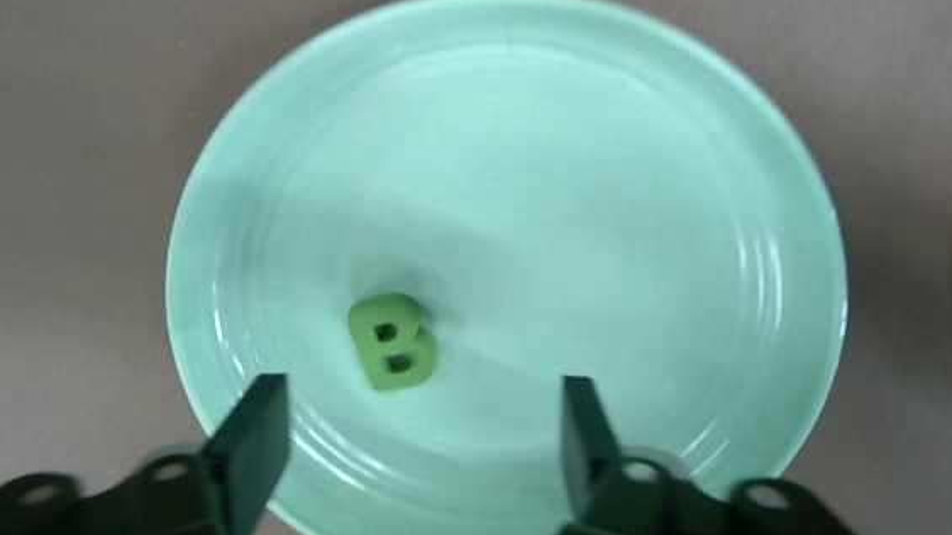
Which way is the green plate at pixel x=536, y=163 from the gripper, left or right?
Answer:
right
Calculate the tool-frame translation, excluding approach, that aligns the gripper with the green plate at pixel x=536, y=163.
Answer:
right 3.2 centimeters, then up 6.4 centimeters
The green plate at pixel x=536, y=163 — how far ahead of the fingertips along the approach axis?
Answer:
~4.0 centimeters
